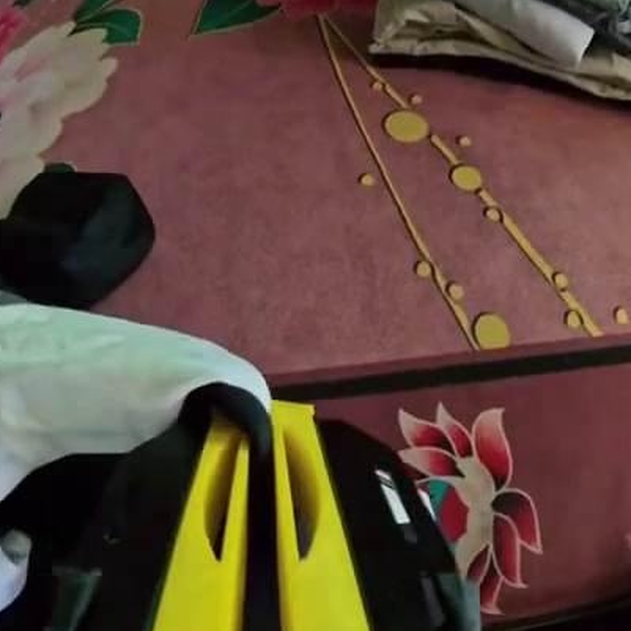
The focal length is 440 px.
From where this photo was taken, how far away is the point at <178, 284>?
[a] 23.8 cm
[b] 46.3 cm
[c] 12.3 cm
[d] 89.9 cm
b
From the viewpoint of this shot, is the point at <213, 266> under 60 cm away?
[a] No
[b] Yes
b
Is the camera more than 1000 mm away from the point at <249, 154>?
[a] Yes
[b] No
b
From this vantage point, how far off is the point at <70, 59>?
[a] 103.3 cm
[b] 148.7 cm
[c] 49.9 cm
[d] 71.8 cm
d
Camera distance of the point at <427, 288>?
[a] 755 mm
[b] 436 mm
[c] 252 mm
b
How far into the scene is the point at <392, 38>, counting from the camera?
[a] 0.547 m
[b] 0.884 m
a
